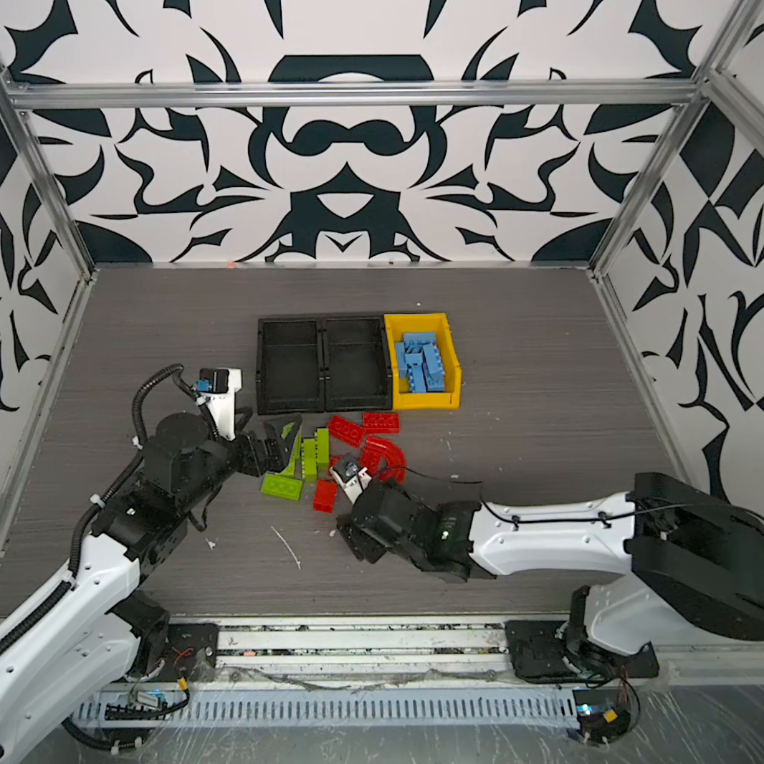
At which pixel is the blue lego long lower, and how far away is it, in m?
(411, 360), 1.029 m
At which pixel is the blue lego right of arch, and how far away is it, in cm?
(434, 380), 102.4 cm
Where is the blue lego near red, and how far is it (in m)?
(431, 360), 1.016 m
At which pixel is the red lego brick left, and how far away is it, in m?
(340, 428), 0.962 m
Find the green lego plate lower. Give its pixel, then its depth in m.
(277, 486), 0.907 m
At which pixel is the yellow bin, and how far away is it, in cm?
(403, 399), 97.8 cm
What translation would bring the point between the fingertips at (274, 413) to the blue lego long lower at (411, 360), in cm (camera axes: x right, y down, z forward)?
23.9, -6.0, 23.9
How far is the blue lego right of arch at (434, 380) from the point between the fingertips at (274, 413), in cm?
36.8
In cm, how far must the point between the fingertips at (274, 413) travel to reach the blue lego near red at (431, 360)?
36.2
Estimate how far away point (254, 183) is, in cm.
113.1
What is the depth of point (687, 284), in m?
1.00
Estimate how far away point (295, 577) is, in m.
0.82
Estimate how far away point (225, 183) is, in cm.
111.3
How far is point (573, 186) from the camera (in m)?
1.15
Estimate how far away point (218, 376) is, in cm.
68.7
